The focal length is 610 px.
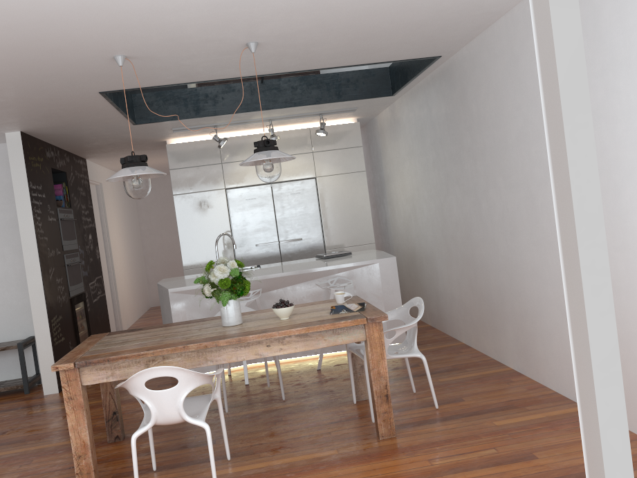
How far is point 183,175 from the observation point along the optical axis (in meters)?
7.41

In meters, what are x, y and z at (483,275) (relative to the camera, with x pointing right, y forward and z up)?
(1.35, 5.02, -0.30)

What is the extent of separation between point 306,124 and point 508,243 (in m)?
3.87

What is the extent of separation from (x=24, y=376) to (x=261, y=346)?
11.7 ft

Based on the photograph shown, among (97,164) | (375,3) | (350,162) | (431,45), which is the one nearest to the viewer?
(375,3)

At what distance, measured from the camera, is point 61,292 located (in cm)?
630

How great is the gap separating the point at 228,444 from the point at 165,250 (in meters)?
8.45

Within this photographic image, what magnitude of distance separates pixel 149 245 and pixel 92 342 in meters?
8.11

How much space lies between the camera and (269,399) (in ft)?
15.5

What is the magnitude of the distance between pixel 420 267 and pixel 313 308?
2.87m

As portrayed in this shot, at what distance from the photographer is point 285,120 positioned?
721 centimetres

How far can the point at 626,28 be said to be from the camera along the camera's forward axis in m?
2.88

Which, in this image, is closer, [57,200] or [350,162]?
[57,200]

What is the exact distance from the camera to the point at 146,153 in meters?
8.47

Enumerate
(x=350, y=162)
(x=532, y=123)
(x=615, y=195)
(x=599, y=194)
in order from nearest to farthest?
1. (x=599, y=194)
2. (x=615, y=195)
3. (x=532, y=123)
4. (x=350, y=162)

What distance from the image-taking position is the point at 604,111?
3.13 metres

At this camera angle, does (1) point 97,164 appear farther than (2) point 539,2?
Yes

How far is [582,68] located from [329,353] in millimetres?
4510

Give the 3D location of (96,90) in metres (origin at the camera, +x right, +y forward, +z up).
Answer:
(-1.67, 4.58, 1.12)

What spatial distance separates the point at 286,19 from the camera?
11.6 feet

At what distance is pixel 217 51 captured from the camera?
4.00 metres

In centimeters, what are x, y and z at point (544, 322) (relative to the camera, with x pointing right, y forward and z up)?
(150, 409, -56)

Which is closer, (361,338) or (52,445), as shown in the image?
(361,338)
